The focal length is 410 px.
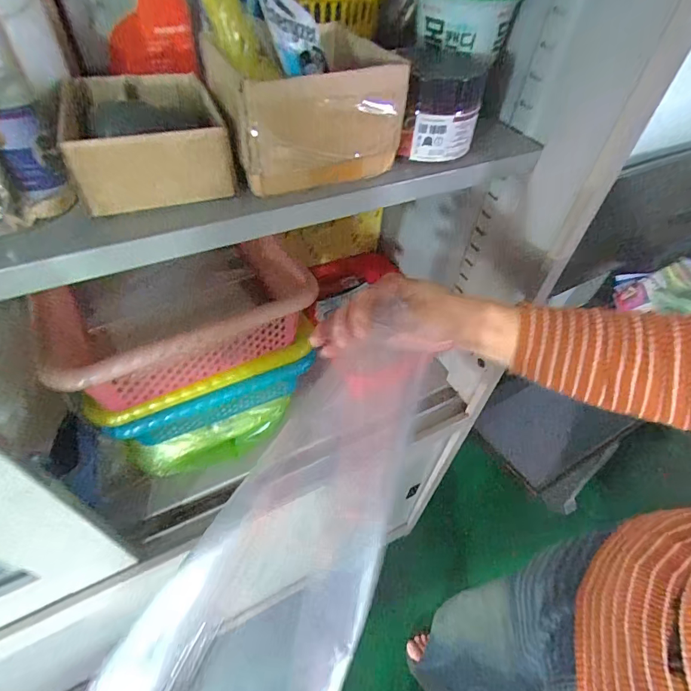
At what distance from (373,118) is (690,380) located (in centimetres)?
31.7

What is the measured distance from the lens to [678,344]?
31.4cm

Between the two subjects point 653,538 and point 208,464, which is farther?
point 208,464

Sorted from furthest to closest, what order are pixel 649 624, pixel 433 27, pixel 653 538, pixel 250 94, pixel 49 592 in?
pixel 49 592
pixel 433 27
pixel 653 538
pixel 649 624
pixel 250 94

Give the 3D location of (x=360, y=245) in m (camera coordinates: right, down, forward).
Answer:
(0.028, -0.191, 0.776)

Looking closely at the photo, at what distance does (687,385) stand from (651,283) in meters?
1.370

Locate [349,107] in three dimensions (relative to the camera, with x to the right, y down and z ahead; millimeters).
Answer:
(3, -170, 291)

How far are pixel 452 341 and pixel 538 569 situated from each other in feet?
1.010

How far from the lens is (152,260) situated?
29.5 cm

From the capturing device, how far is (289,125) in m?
0.284

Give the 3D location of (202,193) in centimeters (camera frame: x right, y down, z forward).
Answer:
(-10.6, -11.3, 30.3)

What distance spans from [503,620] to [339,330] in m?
0.436

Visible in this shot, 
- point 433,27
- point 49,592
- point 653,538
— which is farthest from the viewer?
point 49,592

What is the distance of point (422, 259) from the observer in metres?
0.708

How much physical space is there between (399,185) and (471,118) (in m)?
0.087

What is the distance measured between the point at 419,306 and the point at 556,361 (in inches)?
5.18

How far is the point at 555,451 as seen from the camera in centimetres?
94.0

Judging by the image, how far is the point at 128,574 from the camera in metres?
0.502

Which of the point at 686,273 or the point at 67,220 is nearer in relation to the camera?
the point at 67,220

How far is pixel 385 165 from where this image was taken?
0.342m

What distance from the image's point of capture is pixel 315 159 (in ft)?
0.998

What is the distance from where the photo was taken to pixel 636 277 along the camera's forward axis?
1424 mm

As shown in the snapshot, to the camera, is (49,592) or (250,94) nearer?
(250,94)
